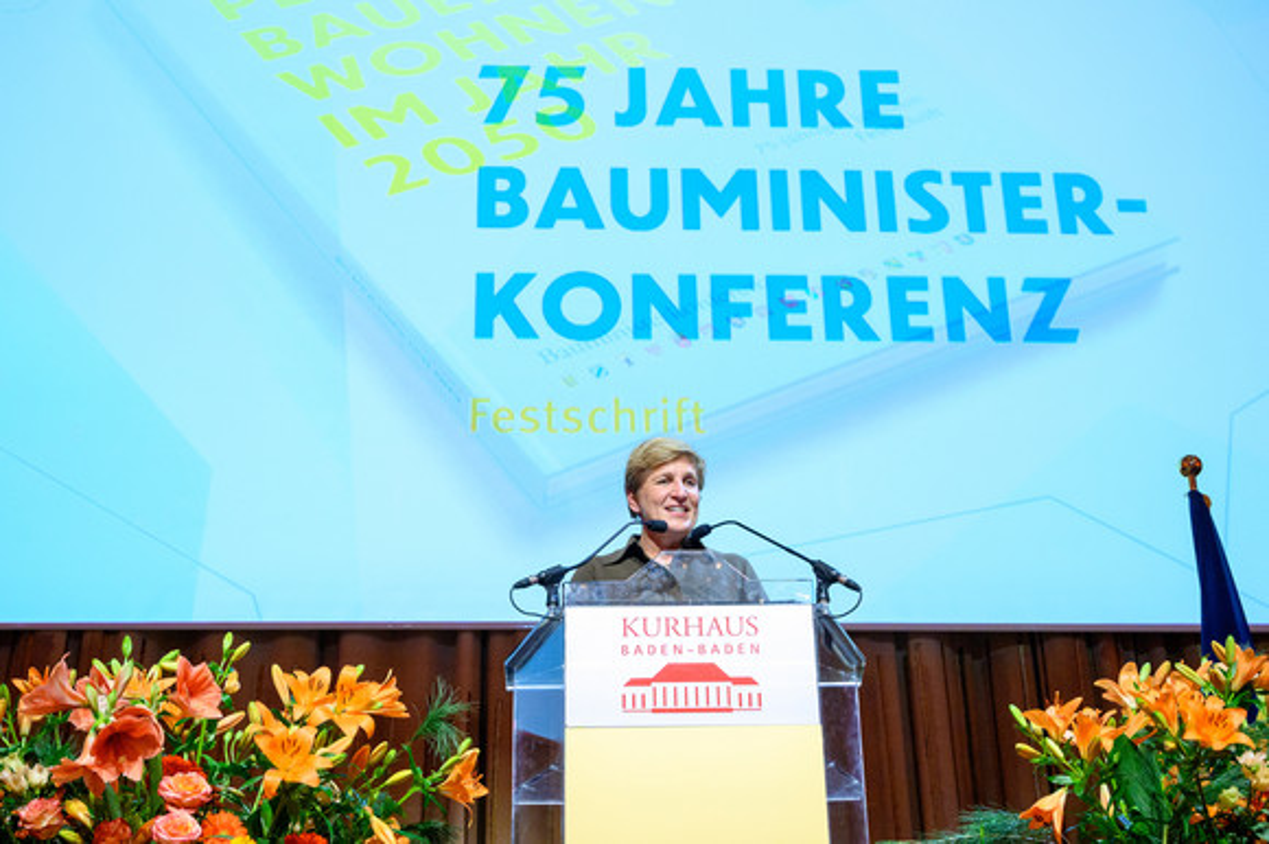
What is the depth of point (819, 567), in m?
1.636
